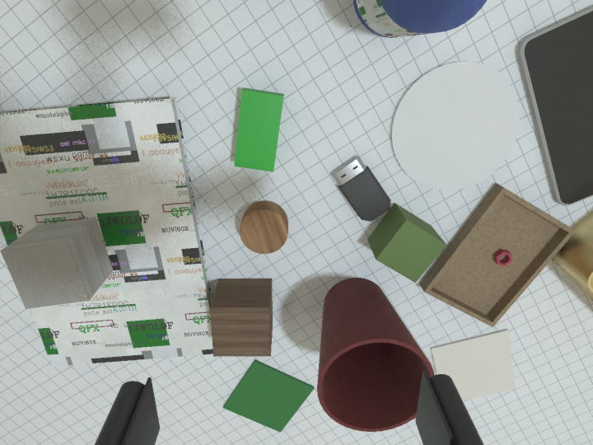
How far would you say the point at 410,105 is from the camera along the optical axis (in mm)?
332

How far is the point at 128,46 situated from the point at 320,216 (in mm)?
197

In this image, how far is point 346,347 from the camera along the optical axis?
0.29 metres

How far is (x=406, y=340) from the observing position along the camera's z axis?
29.6 centimetres

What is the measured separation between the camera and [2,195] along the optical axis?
1.118 ft

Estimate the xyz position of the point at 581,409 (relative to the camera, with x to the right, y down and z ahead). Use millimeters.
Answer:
(302, 198, 456)

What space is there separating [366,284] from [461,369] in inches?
5.81

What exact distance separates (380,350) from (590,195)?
218 millimetres

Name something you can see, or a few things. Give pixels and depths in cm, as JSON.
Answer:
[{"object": "cup", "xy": [371, 369], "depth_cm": 36.6}, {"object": "cylinder", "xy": [264, 227], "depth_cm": 34.8}, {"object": "coaster", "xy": [455, 125], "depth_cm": 33.9}, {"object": "plug", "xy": [361, 189], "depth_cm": 35.0}, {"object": "cube", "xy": [405, 243], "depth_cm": 33.6}, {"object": "block", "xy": [258, 129], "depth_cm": 32.2}]

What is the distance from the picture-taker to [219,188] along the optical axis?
35.9cm

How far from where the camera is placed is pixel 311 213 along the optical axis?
14.49 inches

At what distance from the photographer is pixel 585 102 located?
0.33 m

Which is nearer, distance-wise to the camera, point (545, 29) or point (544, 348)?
point (545, 29)

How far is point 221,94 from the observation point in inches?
13.02

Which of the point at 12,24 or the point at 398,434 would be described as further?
the point at 398,434

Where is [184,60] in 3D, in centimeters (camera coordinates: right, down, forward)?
(-8.3, -12.1, 32.1)

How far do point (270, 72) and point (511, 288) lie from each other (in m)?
0.28
